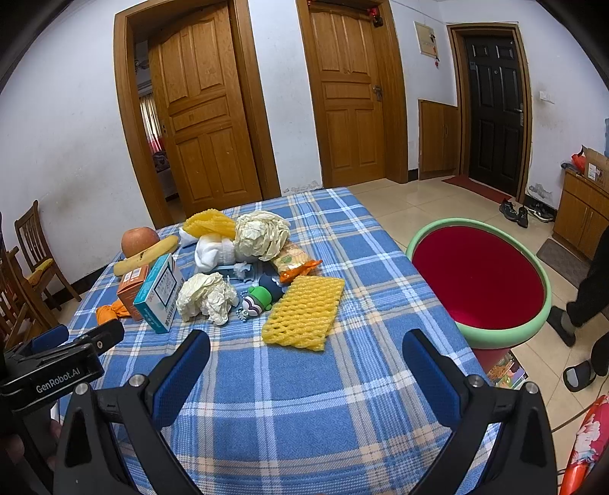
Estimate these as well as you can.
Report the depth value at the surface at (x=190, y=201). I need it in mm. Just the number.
1883

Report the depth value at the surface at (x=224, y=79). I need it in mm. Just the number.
1273

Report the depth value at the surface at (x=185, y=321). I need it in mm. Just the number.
228

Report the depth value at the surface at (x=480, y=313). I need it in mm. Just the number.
390

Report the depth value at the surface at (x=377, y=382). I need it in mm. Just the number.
152

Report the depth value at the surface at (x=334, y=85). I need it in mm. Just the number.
1563

